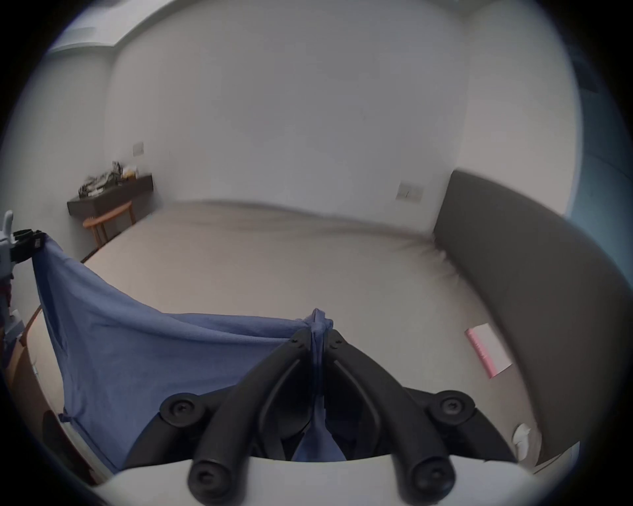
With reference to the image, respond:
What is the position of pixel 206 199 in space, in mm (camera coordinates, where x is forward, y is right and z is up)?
(1222, -823, 407)

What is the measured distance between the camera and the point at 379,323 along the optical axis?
1.731 ft

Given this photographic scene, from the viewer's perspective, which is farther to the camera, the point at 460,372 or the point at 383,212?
the point at 383,212

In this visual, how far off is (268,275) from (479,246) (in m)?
0.980

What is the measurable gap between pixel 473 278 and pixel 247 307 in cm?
100.3

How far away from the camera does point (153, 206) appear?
1.267 meters

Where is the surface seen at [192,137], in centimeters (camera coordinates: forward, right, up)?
(97.1, -87.3, 81.7)

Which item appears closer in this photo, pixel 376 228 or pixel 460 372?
pixel 460 372

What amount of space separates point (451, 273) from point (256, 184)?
127.4cm

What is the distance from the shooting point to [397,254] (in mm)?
889

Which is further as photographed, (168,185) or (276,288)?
(168,185)

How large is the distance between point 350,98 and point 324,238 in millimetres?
835

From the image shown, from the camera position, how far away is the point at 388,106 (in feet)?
2.701

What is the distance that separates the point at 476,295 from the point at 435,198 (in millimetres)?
717

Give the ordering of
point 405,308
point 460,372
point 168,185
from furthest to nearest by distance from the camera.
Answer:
1. point 168,185
2. point 405,308
3. point 460,372

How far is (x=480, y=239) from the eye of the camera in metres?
0.685

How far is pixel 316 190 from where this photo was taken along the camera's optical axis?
45.19 inches

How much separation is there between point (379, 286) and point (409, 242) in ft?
1.715

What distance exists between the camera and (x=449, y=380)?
13.81 inches

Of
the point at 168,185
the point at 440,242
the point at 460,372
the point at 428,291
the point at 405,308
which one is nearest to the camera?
the point at 460,372

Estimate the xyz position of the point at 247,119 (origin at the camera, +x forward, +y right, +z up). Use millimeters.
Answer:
(919, -422, 827)

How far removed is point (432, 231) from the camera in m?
1.187

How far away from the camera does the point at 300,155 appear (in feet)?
3.409
